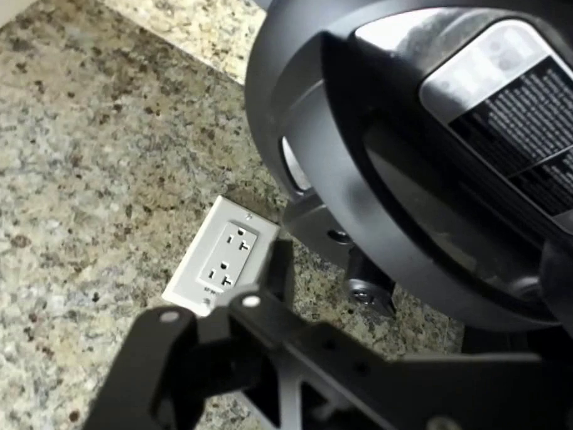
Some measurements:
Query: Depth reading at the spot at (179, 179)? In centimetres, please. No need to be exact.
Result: 49
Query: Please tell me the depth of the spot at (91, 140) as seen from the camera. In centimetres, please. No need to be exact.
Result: 47
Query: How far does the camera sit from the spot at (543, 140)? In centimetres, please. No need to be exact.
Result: 17
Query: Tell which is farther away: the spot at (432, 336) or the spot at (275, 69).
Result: spot at (432, 336)
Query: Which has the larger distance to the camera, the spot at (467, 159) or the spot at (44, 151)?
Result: spot at (44, 151)
